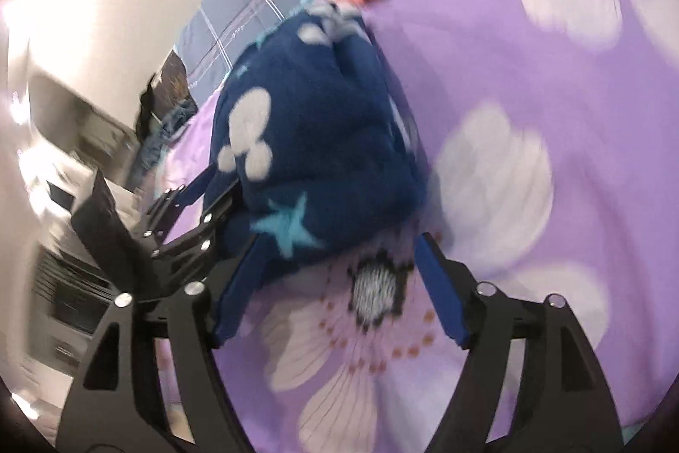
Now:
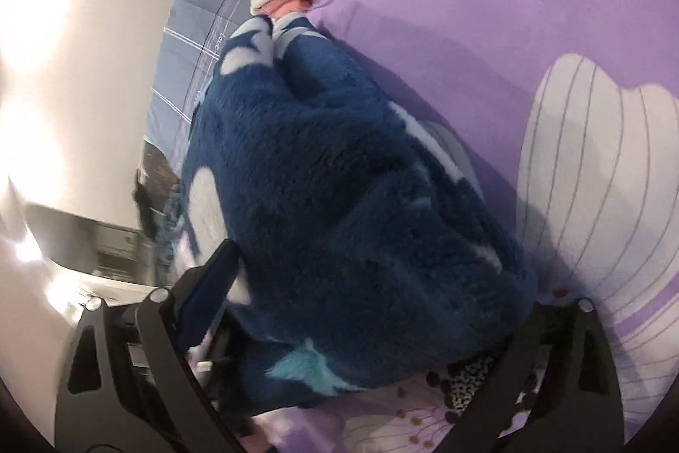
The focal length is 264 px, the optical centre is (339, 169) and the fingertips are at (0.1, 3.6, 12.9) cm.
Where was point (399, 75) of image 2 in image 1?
[401, 82]
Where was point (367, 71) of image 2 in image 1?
[384, 73]
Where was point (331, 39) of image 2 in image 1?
[373, 43]
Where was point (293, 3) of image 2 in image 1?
out of view
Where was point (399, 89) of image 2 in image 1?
[397, 90]
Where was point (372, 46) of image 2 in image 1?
[395, 58]
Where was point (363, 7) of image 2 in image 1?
[402, 31]
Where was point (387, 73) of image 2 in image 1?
[395, 78]
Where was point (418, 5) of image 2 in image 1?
[432, 46]
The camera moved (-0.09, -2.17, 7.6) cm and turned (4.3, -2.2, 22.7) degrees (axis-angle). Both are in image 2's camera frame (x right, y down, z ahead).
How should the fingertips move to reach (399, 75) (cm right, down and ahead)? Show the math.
Same point in image 1: (401, 82)
Lens distortion: too large to triangulate
Estimated depth ≈ 12.1 cm
Right of the camera ≈ 2.9 cm
Down from the camera ≈ -4.6 cm
From the fingertips = (right, down, depth) - fingertips = (2.9, -4.6, 12.1) - (0.1, 3.6, 12.9) = (2.8, -8.2, -0.8) cm
Between the fingers? no
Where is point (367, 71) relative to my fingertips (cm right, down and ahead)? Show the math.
Same point in image 1: (384, 73)
Lens distortion: too large to triangulate
Estimated depth ≈ 14.3 cm
Right of the camera ≈ 1.6 cm
Down from the camera ≈ -5.6 cm
From the fingertips = (right, down, depth) - fingertips = (1.6, -5.6, 14.3) - (0.1, 3.6, 12.9) = (1.5, -9.2, 1.4) cm
Between the fingers? no
